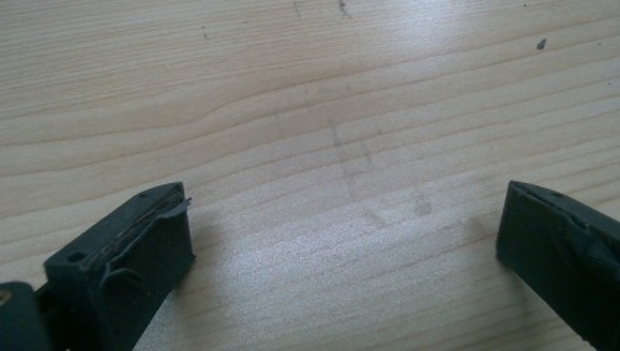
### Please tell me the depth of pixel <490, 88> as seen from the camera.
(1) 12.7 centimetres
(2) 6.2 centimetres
(1)

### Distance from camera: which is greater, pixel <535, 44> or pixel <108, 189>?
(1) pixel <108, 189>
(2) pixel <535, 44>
(2)

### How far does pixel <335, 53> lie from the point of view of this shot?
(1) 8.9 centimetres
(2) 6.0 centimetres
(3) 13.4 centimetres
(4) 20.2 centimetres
(3)

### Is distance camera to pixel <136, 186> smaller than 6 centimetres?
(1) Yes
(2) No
(2)

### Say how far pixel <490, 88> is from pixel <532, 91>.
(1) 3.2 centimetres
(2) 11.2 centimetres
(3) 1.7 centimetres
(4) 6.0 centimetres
(3)

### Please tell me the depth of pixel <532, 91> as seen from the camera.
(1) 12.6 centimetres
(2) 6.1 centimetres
(1)

